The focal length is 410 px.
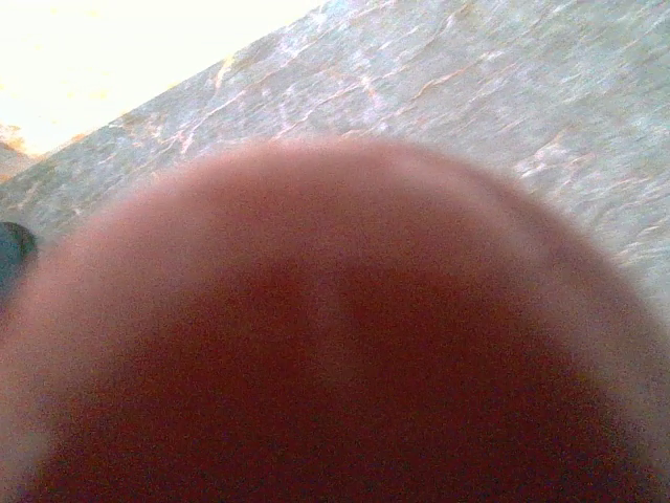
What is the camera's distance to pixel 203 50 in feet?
1.246

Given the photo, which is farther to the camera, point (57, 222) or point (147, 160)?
point (57, 222)

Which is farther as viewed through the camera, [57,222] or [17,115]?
[17,115]

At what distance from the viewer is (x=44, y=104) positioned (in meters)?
0.419

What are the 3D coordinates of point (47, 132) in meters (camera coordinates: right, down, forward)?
(-0.325, -0.128, 0.451)

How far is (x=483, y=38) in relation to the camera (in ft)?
0.832

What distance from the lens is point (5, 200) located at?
1.541 ft

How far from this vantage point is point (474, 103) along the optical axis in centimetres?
23.9

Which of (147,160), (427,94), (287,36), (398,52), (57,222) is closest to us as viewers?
(427,94)

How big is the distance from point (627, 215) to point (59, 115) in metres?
0.512

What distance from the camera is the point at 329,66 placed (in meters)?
0.307

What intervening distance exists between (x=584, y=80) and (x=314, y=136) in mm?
164

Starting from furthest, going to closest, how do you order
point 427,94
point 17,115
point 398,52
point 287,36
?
point 17,115, point 287,36, point 398,52, point 427,94

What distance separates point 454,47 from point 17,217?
0.472 meters

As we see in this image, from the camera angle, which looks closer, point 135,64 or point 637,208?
point 637,208

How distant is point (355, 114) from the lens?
0.277 meters

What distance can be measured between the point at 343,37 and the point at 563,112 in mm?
176

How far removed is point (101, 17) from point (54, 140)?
0.603ft

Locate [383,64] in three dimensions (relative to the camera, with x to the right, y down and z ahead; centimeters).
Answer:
(3.1, -12.7, 28.3)

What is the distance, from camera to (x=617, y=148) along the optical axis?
0.640ft

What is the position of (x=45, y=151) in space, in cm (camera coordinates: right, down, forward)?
(-34.0, -11.2, 46.9)

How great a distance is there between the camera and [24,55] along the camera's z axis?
370 millimetres

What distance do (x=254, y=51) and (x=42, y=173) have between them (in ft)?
0.949
